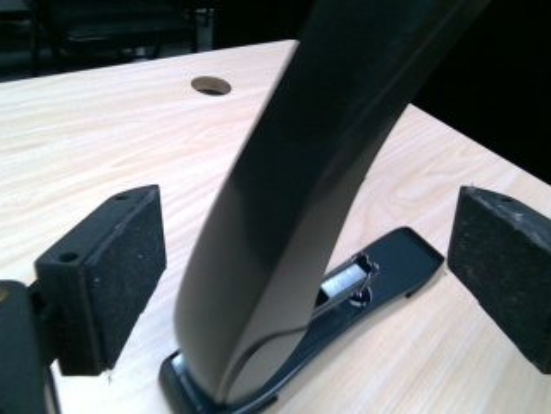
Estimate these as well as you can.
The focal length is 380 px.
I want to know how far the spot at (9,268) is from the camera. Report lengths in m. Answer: 0.241
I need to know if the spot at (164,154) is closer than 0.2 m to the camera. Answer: Nope
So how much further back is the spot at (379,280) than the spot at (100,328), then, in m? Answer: 0.205
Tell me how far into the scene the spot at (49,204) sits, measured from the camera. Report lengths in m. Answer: 0.284
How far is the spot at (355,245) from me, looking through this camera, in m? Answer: 0.316
